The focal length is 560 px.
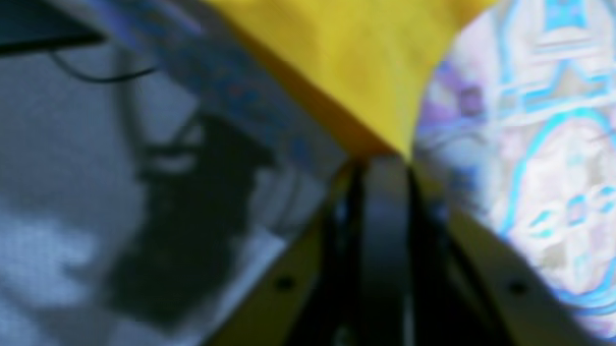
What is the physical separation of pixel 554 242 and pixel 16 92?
762 millimetres

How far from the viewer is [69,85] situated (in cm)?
83.2

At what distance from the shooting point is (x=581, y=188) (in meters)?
0.228

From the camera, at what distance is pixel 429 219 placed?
0.095m

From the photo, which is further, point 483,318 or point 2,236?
point 2,236

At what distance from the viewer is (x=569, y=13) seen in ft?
0.722

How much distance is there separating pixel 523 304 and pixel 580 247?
0.602 feet

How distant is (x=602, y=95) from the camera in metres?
0.233

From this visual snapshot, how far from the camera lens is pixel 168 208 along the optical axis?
89.4 cm

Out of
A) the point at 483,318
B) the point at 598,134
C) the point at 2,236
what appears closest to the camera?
the point at 483,318

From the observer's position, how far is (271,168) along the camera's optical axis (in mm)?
959

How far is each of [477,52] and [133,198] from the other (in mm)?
748

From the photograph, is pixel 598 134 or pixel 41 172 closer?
pixel 598 134

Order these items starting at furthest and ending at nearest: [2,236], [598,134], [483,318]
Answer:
1. [2,236]
2. [598,134]
3. [483,318]

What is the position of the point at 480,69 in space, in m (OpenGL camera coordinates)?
(0.062, 0.037, -0.196)

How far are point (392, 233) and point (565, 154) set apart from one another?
0.526 ft

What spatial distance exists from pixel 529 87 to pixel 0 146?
0.759 metres

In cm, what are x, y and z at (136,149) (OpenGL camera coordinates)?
(-24.2, 3.1, -87.2)

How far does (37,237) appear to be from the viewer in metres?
0.818

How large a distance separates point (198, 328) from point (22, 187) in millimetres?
322

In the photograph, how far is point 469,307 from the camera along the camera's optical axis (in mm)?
79

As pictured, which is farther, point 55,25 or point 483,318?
point 55,25

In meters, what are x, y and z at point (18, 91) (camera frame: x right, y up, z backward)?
(-0.367, 0.101, -0.806)
